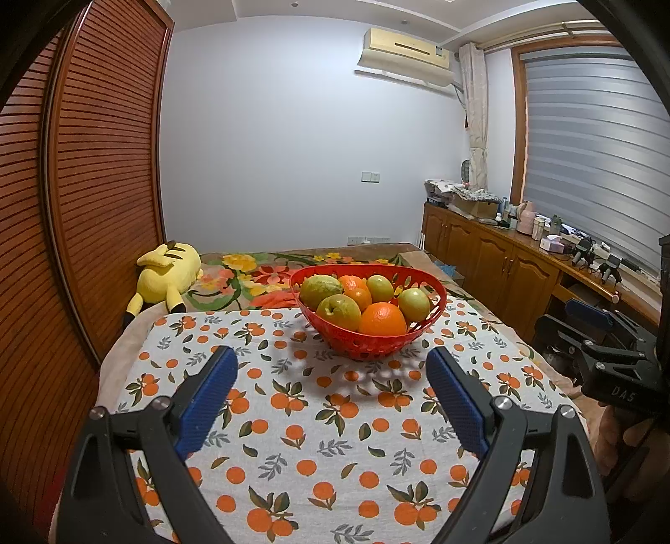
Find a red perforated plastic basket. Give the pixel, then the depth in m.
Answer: [401, 340], 0.3 metres
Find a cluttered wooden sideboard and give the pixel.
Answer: [523, 260]
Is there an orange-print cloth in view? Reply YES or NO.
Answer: YES
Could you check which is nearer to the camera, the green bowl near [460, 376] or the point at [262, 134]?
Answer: Not found
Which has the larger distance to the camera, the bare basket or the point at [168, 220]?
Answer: Not in view
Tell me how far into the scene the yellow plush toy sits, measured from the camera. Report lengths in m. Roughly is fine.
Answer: Approximately 0.9 metres
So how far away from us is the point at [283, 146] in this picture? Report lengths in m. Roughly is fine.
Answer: Approximately 1.9 metres
